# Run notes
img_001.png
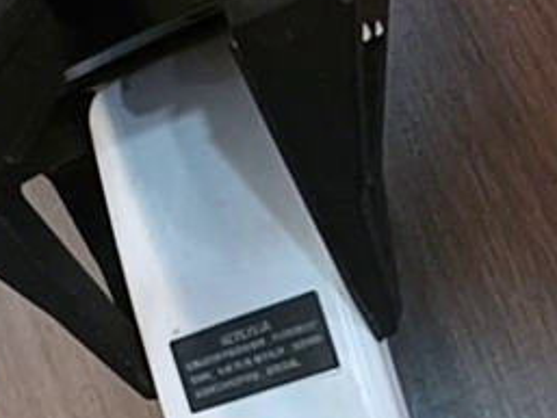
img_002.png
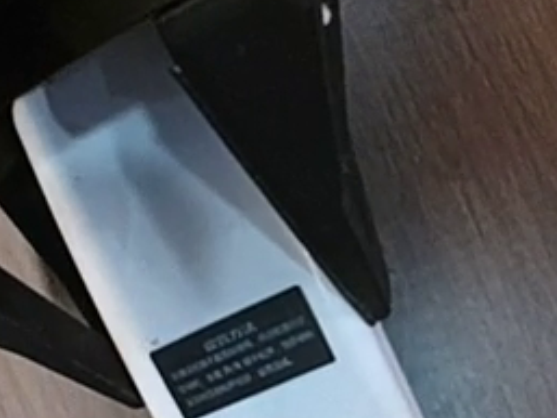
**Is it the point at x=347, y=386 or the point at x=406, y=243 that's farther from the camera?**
The point at x=406, y=243.

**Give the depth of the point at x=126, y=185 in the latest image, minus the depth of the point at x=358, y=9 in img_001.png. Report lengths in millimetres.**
28 mm.

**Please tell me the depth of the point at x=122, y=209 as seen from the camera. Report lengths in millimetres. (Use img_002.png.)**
144 mm.

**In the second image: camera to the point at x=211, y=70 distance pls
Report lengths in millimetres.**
96 mm.

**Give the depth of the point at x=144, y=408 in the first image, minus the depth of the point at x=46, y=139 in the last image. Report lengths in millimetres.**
61 mm.

